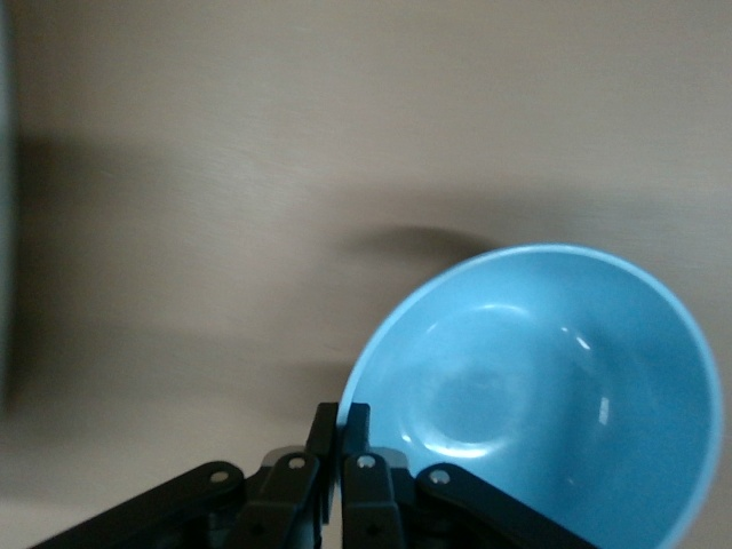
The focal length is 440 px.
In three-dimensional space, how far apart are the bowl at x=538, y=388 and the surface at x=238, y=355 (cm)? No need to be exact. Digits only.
13
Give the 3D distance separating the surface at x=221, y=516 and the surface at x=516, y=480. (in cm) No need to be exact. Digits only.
12
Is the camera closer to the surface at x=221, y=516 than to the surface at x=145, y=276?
Yep.
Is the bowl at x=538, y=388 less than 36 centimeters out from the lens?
Yep.
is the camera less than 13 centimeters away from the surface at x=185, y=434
Nope.
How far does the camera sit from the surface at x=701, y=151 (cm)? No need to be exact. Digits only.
18
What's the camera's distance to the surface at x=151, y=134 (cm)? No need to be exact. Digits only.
18
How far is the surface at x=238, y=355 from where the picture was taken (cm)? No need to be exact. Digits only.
20
